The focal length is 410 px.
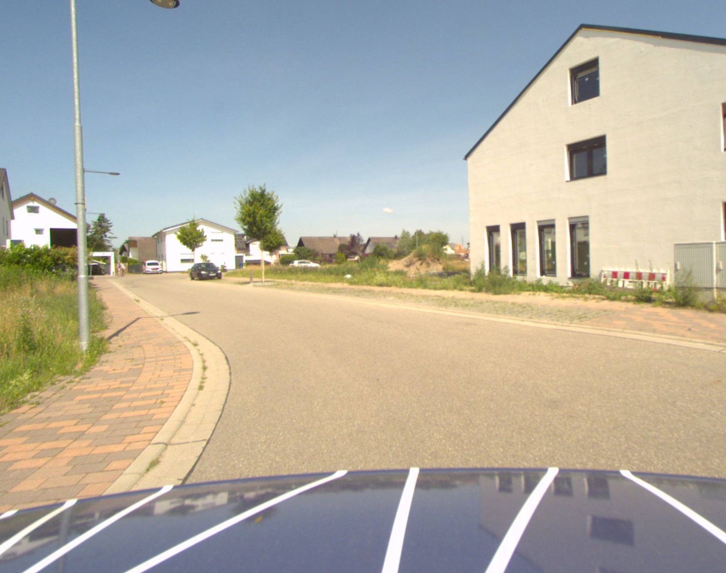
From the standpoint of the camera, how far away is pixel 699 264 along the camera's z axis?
779cm

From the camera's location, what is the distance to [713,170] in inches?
408

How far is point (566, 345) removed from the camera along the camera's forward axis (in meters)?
6.46

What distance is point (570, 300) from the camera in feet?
35.3

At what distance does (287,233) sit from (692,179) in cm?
4834

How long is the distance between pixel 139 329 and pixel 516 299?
1030 cm

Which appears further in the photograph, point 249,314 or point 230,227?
point 230,227

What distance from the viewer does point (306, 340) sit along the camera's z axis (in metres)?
8.54

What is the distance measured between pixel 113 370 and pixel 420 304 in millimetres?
7675

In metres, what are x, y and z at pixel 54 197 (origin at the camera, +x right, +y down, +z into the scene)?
(-38.26, -11.38, 56.96)

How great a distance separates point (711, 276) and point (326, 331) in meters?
8.24

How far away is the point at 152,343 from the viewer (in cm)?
922

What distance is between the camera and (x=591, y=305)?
1006 centimetres

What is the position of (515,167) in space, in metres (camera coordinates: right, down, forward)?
(6.51, -5.01, 16.39)

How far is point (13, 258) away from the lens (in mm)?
21556

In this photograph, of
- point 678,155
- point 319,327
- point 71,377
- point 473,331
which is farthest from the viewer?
point 678,155

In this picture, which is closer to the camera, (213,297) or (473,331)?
(473,331)

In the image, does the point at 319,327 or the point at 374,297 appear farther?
the point at 374,297

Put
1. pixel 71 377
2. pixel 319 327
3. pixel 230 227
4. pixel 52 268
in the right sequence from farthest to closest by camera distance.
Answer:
pixel 230 227 → pixel 52 268 → pixel 319 327 → pixel 71 377

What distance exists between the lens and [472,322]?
9123 mm

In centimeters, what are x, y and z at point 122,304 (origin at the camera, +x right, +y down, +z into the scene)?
(-939, 66, 1786)

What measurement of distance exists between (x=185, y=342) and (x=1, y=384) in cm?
371

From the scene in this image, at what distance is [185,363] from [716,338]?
28.8 ft
